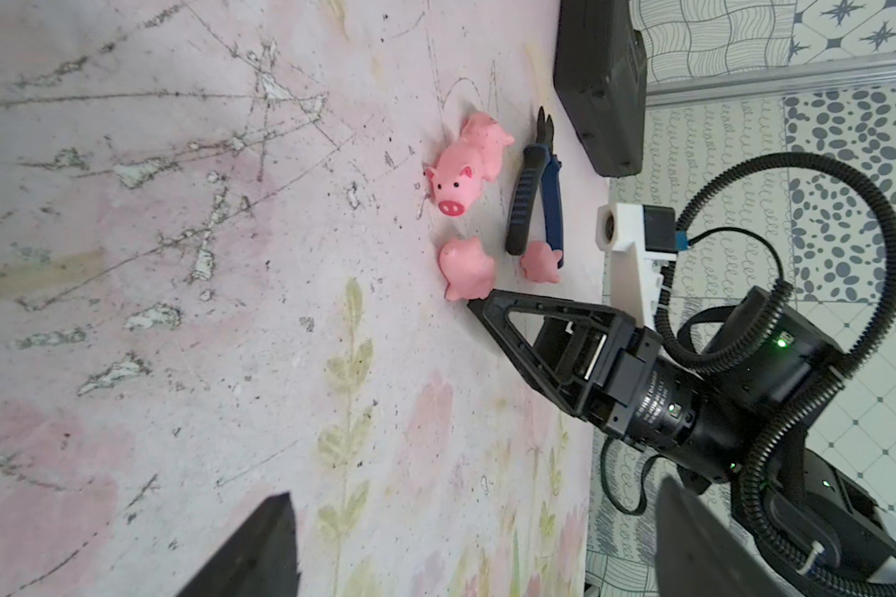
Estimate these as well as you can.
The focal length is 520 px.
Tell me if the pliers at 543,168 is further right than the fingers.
Yes
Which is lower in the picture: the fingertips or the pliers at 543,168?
The fingertips
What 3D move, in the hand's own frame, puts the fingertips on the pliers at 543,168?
5.9 centimeters to the right, 7.8 centimeters down and 38.6 centimeters forward
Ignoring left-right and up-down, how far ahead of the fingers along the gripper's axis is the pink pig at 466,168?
23.5 centimeters
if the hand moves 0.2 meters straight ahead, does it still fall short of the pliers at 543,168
Yes
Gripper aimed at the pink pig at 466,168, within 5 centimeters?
Yes
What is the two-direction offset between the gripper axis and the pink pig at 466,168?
0.7 centimeters to the left and 2.2 centimeters down
